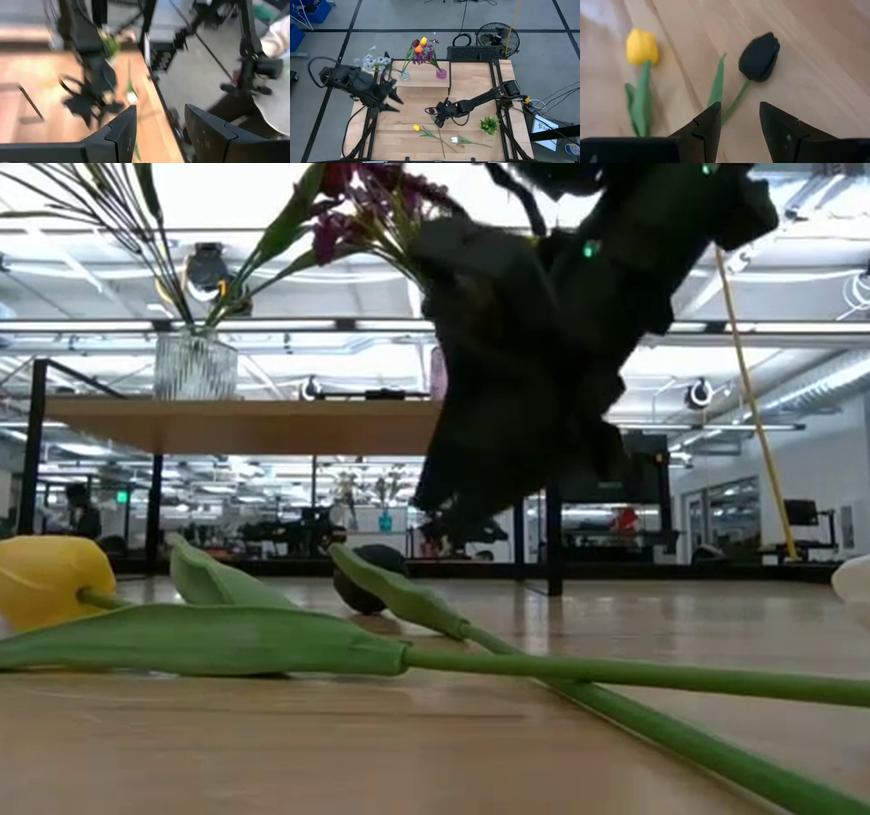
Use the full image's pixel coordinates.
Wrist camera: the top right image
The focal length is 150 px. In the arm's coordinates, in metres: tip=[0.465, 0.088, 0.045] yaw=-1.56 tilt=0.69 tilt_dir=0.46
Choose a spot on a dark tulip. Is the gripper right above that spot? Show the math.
Dark tulip: pixel (759, 57)
Going straight down, the gripper lands at: (750, 110)
Offset right in the image ≈ 0.015 m
Offset up in the image ≈ 0.046 m
Image right, in the arm's axes = (cos(yaw), sin(yaw)) = (cos(-1.56), sin(-1.56)) = (0.011, -1.000)
Image up, in the arm's axes = (-sin(yaw), cos(yaw)) = (1.000, 0.011)
Move = offset right · image right + offset up · image up = 0.015 · (0.011, -1.000) + 0.046 · (1.000, 0.011) = (0.046, -0.014) m
Goal = tip + move = (0.465, 0.088) + (0.046, -0.014) = (0.511, 0.074) m
Distance to move = √(0.046² + (-0.014)²) = 0.048 m
Lined up (within 0.02 m)? 0.048 ≥ 0.02, so no
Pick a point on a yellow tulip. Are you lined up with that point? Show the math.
Yellow tulip: pixel (641, 46)
Going straight down, the gripper lands at: (750, 110)
Offset right in the image ≈ -0.123 m
Offset up in the image ≈ 0.076 m
Image right, in the arm's axes = (cos(yaw), sin(yaw)) = (cos(-1.56), sin(-1.56)) = (0.011, -1.000)
Image up, in the arm's axes = (-sin(yaw), cos(yaw)) = (1.000, 0.011)
Move = offset right · image right + offset up · image up = -0.123 · (0.011, -1.000) + 0.076 · (1.000, 0.011) = (0.075, 0.124) m
Goal = tip + move = (0.465, 0.088) + (0.075, 0.124) = (0.540, 0.212) m
Distance to move = √(0.075² + 0.124²) = 0.145 m
Lined up (within 0.02 m)? 0.145 ≥ 0.02, so no
